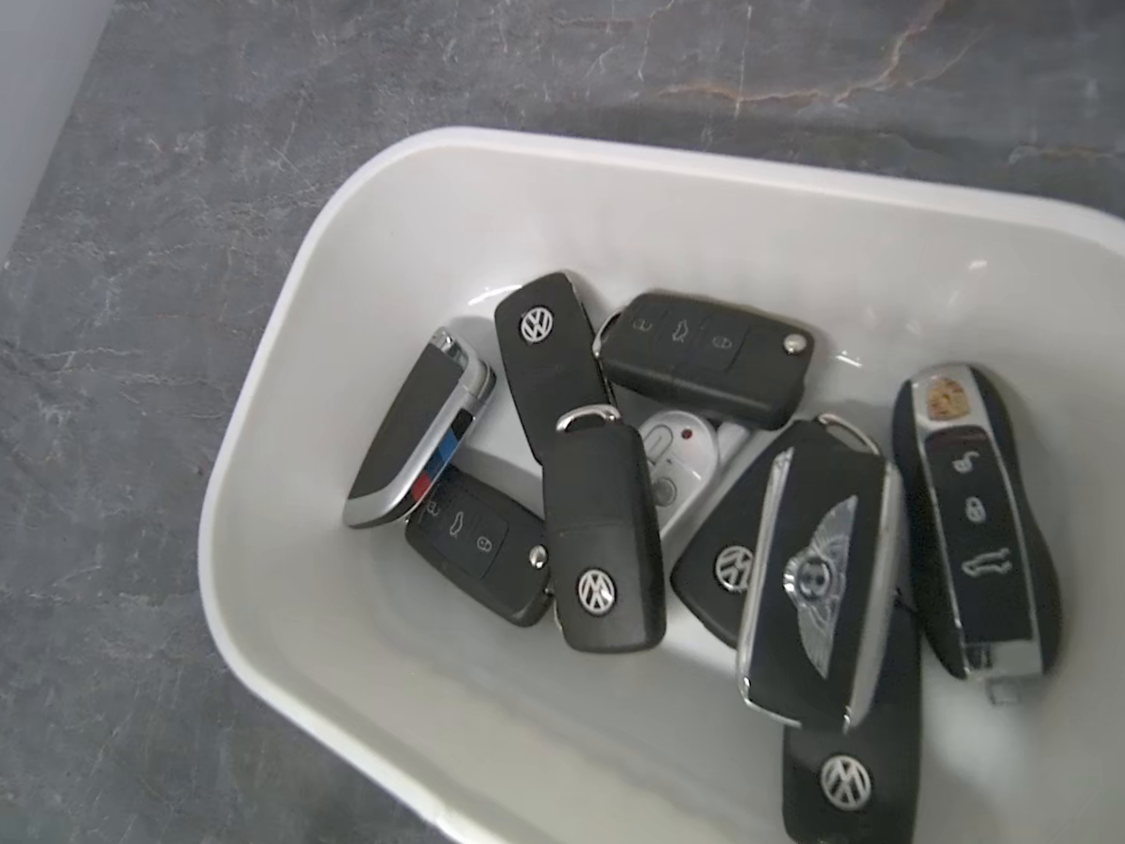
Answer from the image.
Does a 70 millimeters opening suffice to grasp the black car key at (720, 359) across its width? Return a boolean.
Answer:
True
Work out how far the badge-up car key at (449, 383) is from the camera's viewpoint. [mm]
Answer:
226 millimeters.
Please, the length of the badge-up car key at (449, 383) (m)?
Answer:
0.072 meters.
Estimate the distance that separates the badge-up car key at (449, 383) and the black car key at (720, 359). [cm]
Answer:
9.6 centimeters.
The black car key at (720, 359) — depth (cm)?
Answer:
19.4 centimeters.
